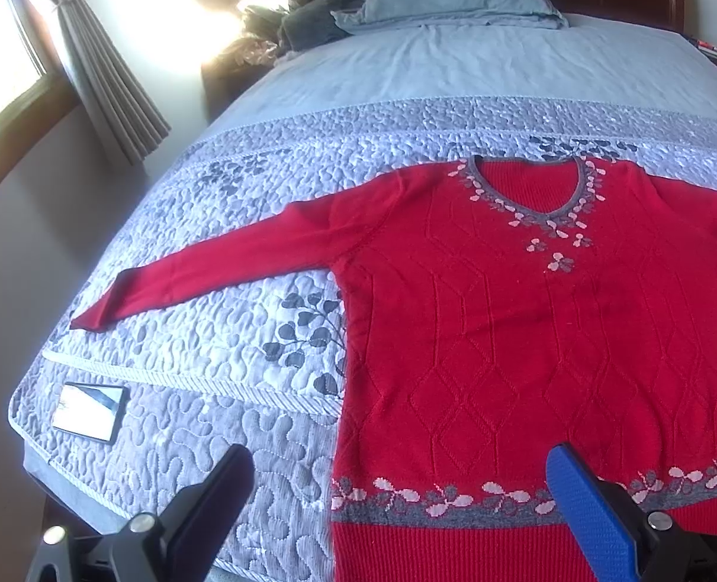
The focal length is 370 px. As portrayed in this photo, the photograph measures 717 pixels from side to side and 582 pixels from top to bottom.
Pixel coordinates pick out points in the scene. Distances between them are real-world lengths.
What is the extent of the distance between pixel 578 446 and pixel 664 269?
0.763 ft

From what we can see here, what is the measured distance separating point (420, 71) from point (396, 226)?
0.628 m

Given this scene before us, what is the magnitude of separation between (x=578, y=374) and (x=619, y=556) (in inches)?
9.35

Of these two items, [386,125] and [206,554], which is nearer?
[206,554]

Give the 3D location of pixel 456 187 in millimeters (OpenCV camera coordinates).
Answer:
(126, -140, 457)

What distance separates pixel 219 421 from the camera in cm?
30.7

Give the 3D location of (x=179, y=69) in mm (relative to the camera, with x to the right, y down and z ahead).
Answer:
(-879, -1090, 1359)

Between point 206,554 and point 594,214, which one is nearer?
point 206,554

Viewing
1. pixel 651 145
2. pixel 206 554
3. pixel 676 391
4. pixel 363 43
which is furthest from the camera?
pixel 363 43

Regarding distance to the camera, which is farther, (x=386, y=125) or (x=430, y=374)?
(x=386, y=125)

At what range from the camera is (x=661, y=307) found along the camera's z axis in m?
0.265

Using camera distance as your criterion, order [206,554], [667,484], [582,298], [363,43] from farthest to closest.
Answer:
1. [363,43]
2. [582,298]
3. [667,484]
4. [206,554]

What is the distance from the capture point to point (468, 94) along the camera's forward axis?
2.176 feet

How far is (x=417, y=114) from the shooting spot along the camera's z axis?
24.97 inches

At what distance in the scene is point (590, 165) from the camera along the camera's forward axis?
1.391 feet

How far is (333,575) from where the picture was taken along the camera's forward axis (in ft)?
0.669

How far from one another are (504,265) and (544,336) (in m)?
0.091

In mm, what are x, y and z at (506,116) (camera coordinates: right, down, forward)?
(259, -333, 577)

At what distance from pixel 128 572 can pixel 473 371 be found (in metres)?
0.273

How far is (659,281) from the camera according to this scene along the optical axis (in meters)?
0.283

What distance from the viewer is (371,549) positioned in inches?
8.15

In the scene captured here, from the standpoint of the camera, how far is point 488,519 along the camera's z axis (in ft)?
0.660

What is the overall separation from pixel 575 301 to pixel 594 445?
0.458 ft
